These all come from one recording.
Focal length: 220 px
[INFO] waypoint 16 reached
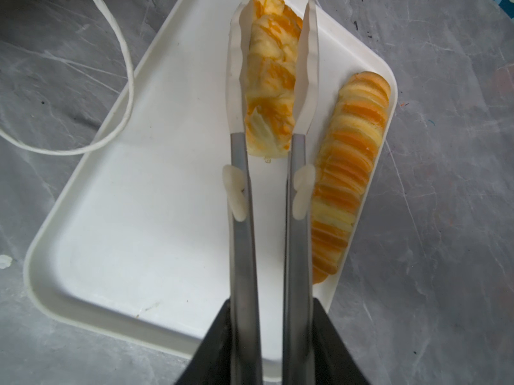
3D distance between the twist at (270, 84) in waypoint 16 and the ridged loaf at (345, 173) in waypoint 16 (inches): 3.7
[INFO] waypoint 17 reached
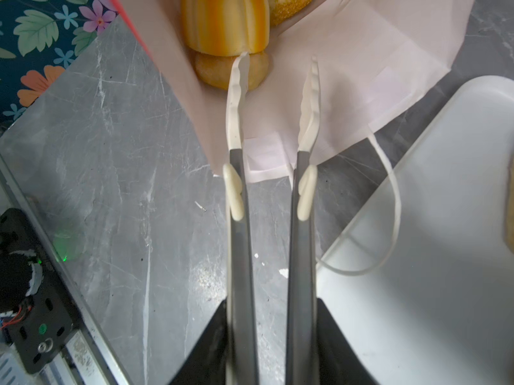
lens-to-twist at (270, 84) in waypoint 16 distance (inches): 5.5
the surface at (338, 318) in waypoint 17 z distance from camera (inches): 8.2
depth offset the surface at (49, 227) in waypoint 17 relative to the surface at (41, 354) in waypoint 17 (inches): 2.1
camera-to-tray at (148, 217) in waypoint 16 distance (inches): 6.8
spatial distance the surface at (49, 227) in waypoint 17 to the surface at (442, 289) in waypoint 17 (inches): 18.8
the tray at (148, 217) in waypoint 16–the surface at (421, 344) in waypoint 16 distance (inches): 12.2
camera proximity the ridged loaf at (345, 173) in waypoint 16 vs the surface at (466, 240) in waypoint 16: ridged loaf at (345, 173) in waypoint 16
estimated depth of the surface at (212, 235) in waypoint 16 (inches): 7.2
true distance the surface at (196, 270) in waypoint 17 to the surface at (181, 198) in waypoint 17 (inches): 3.3
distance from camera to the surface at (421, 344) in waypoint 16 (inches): 9.3
